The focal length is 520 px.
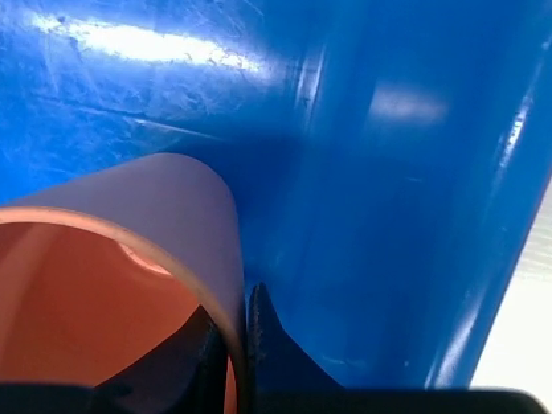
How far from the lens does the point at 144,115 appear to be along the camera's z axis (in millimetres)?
242

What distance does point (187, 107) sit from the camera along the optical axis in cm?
24.1

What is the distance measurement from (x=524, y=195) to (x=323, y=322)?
0.384 feet

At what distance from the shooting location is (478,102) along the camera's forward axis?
9.41 inches

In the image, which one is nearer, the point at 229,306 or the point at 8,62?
the point at 229,306

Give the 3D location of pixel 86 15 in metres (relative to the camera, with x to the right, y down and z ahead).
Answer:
(-0.084, -0.085, 0.230)

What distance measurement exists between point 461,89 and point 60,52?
181 mm

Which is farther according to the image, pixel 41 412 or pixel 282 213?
pixel 282 213

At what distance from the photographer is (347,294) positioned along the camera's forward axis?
0.27 meters

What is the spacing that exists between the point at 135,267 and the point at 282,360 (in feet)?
0.40

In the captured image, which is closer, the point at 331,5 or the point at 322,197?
the point at 331,5

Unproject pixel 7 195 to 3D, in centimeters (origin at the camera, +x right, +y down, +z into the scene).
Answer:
(-13.3, -0.6, 25.2)

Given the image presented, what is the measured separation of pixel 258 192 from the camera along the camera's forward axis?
252 millimetres

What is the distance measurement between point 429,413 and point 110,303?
0.551 ft

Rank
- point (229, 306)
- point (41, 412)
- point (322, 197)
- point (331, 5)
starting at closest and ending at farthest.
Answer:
point (41, 412)
point (229, 306)
point (331, 5)
point (322, 197)

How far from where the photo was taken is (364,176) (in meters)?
0.25

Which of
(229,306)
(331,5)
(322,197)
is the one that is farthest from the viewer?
(322,197)

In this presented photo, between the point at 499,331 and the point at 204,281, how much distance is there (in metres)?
0.23

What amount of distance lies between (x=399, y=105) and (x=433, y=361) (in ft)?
0.45

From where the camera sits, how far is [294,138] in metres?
0.24

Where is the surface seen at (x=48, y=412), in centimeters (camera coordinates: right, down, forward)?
(-1.4, 1.3, 3.2)

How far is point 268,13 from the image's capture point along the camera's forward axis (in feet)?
0.76

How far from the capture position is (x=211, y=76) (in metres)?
0.24
